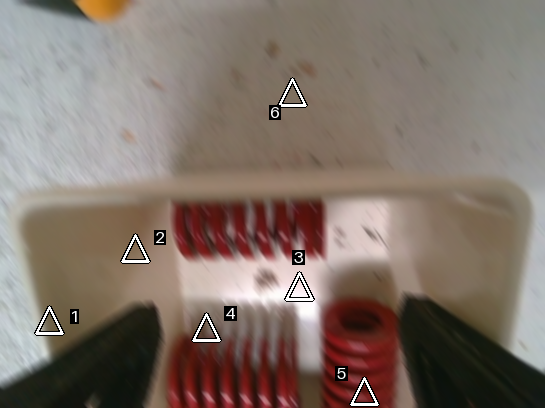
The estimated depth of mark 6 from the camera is 0.126 metres.
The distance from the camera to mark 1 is 0.077 metres.
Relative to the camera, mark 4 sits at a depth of 0.152 metres.
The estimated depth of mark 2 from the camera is 0.114 metres.
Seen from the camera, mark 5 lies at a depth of 0.120 metres.
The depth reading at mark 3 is 0.144 metres.
